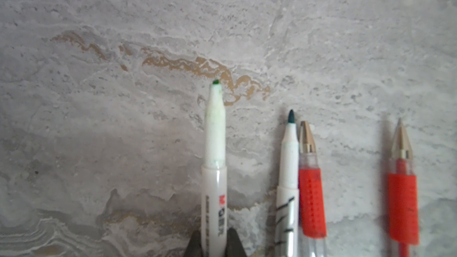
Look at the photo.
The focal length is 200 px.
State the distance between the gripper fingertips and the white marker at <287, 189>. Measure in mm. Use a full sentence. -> Right now, the white marker at <287, 189> is 40 mm from the gripper tips.
